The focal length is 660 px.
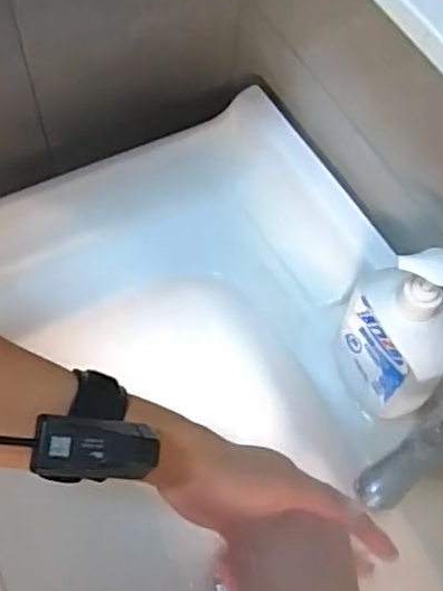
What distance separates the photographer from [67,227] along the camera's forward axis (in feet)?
2.22

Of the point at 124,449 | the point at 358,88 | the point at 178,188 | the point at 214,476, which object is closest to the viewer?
the point at 124,449

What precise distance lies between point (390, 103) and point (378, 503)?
1.147ft

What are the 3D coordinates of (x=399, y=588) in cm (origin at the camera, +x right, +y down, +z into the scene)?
(14.7, 24.0, 54.0)

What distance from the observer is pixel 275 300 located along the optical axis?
665 millimetres

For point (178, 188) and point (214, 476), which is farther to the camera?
point (178, 188)

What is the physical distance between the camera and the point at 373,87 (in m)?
0.60

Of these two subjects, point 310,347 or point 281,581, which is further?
point 310,347

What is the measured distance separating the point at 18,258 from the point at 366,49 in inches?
15.33

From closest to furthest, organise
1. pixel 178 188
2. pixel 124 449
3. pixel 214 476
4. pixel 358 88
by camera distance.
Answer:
pixel 124 449, pixel 214 476, pixel 358 88, pixel 178 188

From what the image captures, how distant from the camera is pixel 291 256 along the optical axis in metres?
0.66

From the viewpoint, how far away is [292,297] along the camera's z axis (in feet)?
2.17

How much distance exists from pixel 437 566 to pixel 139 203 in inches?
17.33

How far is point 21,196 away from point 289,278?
0.935 feet

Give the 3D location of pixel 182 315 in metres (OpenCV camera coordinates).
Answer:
(-0.039, 0.020, 0.675)

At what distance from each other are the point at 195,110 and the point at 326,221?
0.24m

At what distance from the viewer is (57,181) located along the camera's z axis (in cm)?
68.1

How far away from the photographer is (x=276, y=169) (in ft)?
2.23

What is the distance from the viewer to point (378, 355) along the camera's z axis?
1.871 ft

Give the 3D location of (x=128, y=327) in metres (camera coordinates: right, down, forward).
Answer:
(-0.095, 0.032, 0.674)

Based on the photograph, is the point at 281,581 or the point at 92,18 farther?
the point at 92,18

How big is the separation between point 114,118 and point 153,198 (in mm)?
150

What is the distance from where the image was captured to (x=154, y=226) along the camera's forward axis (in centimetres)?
68.6
